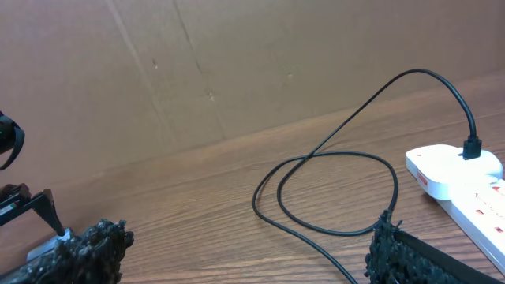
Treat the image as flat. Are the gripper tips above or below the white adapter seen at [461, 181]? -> below
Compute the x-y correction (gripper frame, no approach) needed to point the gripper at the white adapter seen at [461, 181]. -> 216 mm to the right / 74 mm down
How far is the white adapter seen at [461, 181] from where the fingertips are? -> 272 mm
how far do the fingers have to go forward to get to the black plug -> 163 mm
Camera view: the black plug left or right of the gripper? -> right
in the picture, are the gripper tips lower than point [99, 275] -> no
